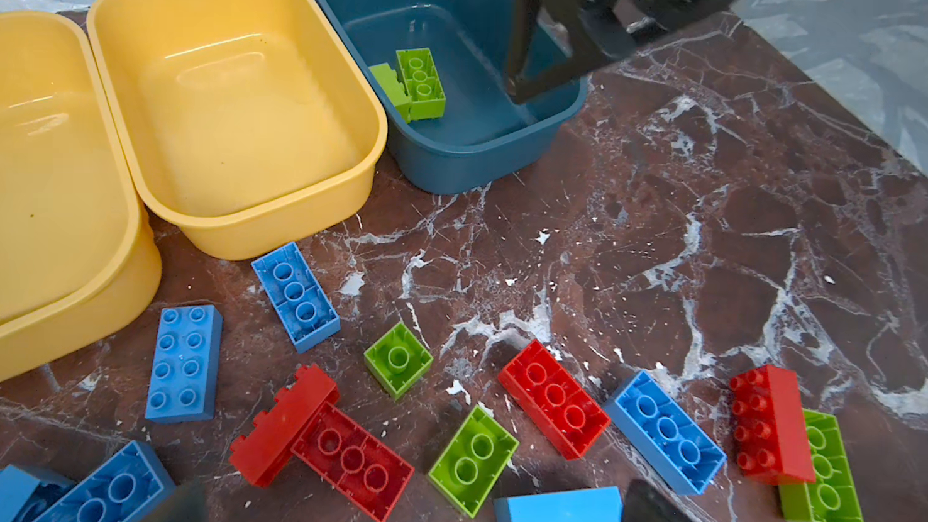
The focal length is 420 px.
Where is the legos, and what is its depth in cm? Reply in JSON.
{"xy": [552, 398], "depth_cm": 27.1}
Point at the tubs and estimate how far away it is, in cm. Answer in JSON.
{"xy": [269, 225], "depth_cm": 27.3}
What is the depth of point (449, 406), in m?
0.278
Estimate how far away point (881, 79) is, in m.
0.467
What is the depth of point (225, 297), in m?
0.296
